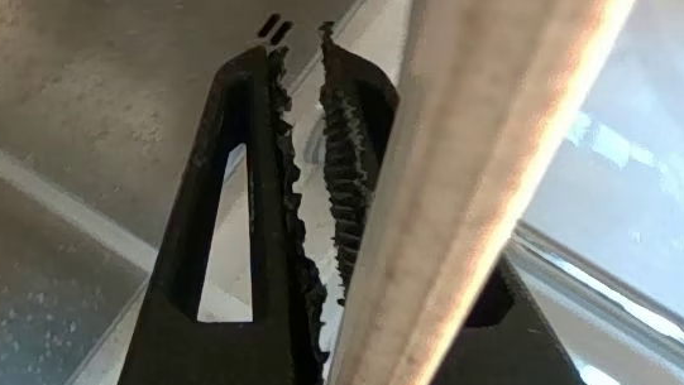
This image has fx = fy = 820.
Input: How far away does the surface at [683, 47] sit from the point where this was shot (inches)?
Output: 22.6 in
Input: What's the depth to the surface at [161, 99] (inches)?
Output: 17.9 in
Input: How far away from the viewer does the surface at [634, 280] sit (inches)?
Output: 20.6 in
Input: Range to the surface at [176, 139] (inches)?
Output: 17.7 in
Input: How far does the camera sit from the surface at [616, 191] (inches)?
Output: 21.3 in
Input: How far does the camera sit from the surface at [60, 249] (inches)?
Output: 17.0 in
